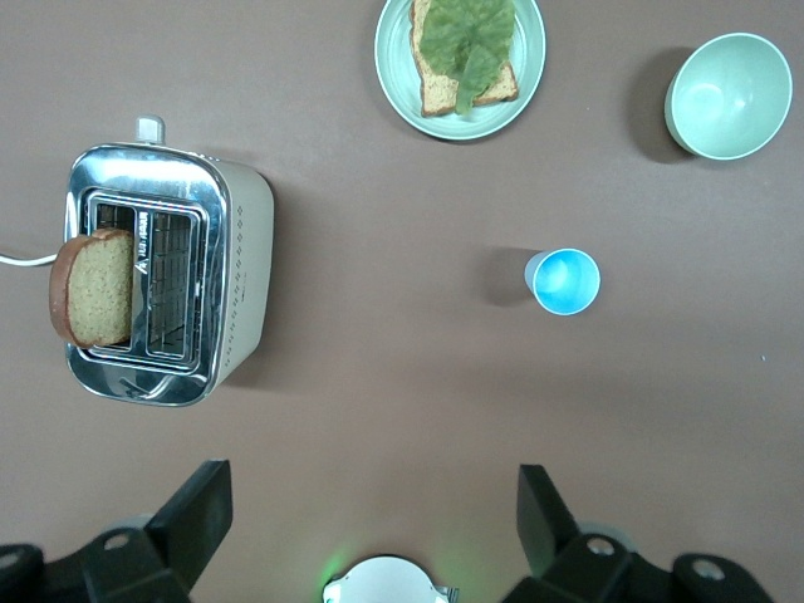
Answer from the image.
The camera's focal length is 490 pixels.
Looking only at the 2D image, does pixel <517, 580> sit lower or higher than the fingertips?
Pixel <517, 580> is lower in the 2D image.
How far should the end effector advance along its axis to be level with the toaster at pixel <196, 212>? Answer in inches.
11.5 in ahead.
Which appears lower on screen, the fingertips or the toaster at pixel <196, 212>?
In the image, the fingertips appear lower than the toaster at pixel <196, 212>.
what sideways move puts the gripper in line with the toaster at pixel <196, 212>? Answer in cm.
Something like 18.2 cm left.
